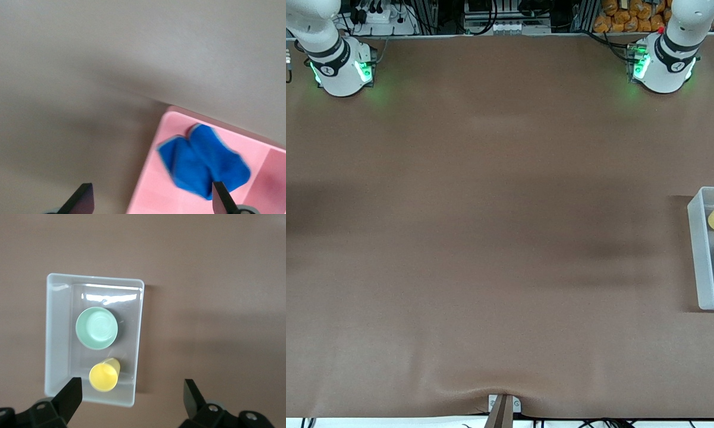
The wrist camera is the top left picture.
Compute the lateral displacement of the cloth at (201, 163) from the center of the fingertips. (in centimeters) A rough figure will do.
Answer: 7 cm to the right
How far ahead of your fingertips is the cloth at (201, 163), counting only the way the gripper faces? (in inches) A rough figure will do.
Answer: about 7 in
